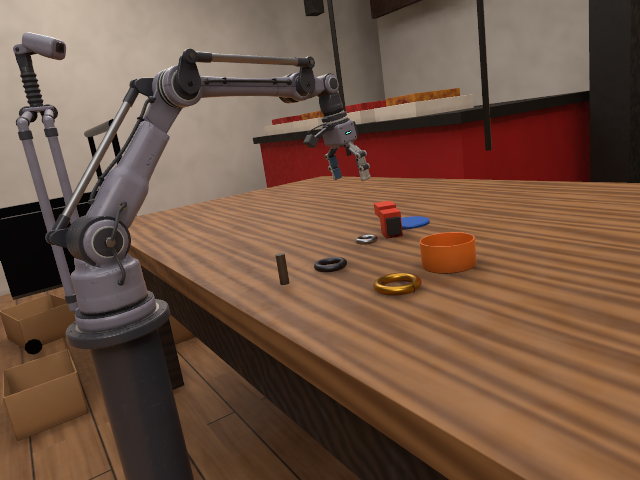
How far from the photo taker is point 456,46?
528.6 centimetres

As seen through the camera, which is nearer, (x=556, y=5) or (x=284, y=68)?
(x=556, y=5)

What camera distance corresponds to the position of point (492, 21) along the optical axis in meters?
4.86

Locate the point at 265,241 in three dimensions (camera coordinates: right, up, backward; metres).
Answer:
(-0.162, -0.004, -1.428)

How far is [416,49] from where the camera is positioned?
576.7cm

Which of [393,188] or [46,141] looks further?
[46,141]

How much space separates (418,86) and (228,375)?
4.61 m

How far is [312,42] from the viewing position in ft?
20.24

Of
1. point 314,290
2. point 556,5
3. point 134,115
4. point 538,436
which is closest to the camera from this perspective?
point 538,436

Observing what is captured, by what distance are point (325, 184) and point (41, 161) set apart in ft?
11.61

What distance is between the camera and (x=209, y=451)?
74.00 inches

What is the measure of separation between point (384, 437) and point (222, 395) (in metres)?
1.80

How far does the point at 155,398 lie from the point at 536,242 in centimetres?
83.1

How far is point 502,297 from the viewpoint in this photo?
0.79m

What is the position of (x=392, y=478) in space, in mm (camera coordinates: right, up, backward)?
(96, -315, -633)

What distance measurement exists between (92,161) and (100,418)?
1800mm

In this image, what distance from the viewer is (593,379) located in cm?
53.4

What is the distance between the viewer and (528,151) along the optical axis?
133.09 inches

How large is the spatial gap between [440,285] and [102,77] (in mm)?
5014

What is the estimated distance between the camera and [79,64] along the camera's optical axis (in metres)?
4.77

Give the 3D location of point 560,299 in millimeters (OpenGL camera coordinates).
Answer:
(374, -93, -747)

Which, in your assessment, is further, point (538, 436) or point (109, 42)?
point (109, 42)

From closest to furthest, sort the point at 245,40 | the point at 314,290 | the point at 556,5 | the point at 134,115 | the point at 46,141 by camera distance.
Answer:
the point at 314,290, the point at 556,5, the point at 46,141, the point at 134,115, the point at 245,40
